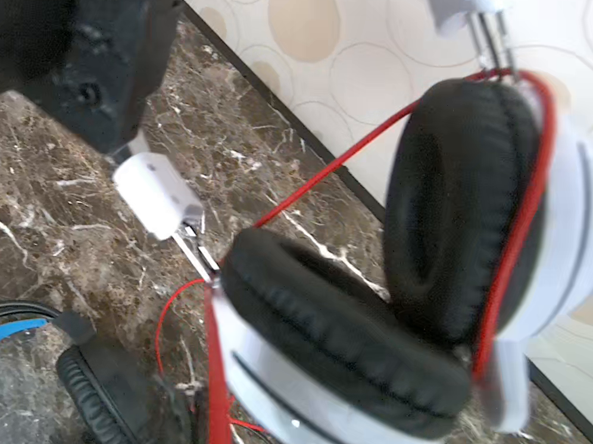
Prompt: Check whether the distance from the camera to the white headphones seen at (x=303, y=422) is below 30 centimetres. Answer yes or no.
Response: Yes.

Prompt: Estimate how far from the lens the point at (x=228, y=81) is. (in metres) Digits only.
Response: 0.543

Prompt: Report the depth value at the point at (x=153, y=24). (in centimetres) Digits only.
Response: 9.1

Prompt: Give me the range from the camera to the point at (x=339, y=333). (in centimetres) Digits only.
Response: 13.8

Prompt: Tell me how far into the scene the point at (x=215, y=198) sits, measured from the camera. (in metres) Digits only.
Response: 0.485

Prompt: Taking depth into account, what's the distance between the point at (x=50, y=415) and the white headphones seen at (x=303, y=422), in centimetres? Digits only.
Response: 32.7

